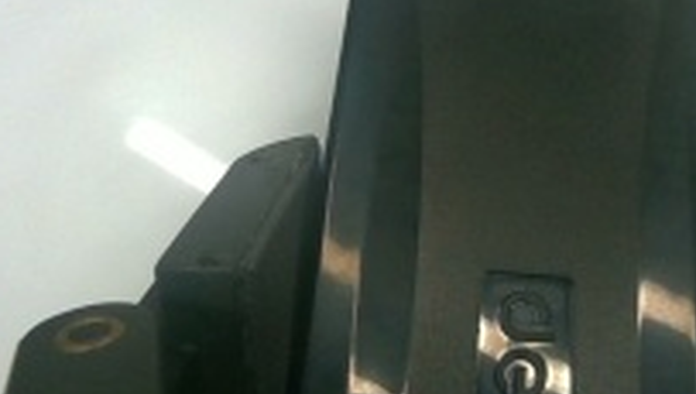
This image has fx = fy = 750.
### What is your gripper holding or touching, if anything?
Apparently a large dark object

### Could you estimate how far pixel (690, 90) is from the camera?
0.081 metres.

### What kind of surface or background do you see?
A plain, pale, shiny surface

### distance from camera to the spot near (526, 217)?
0.079 metres.

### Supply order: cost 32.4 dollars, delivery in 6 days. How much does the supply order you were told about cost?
The supply order costs 32.4 dollars.

### Is the gap between the camera and pixel (605, 29) smaller than 0.2 metres? Return a boolean.
True

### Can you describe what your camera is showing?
A dark gripper finger sits beside a large dark object with glossy edges and a shiny lettered plate, against a pale background with a bright streak of glare.

### Depth to pixel (687, 63), please.
0.082 metres.

